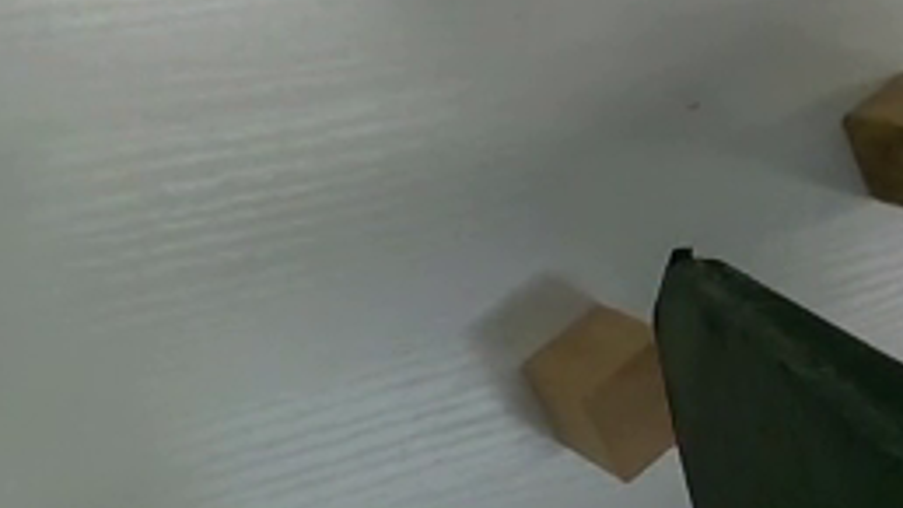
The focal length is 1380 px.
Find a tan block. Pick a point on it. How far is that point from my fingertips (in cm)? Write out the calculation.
Where the fingertips would meet: at (258, 284), depth ≈ 14.9 cm
Tan block: at (600, 383), depth ≈ 34.6 cm
Forward = object depth − fingertip depth = 34.6 − 14.9 = 19.7 cm
Right of the fingertips ≈ 7.7 cm
Down from the fingertips ≈ 5.0 cm
Straight-line distance = √(forward² + right² + down²) = √(19.7² + 7.7² + 5.0²) = 21.7 cm
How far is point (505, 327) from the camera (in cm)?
36.6
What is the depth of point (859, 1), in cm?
40.1
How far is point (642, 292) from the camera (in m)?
0.382
